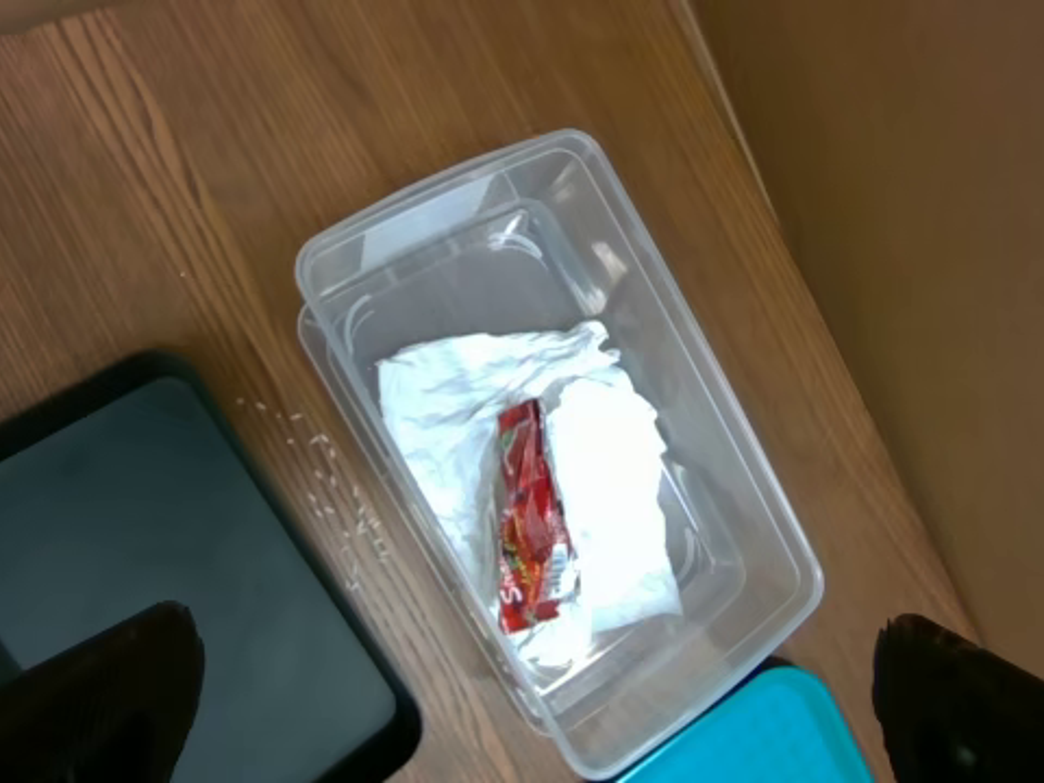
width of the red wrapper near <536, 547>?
About 3.9 cm.
